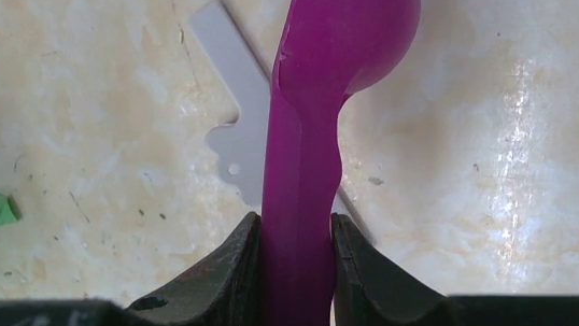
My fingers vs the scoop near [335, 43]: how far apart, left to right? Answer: right: 1.1 cm
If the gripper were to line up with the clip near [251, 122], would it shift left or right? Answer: left
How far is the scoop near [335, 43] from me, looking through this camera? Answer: 14.0 cm
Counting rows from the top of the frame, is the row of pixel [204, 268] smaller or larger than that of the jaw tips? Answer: larger
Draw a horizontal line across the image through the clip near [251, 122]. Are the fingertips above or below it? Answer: below
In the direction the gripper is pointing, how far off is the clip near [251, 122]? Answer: 7.3 cm
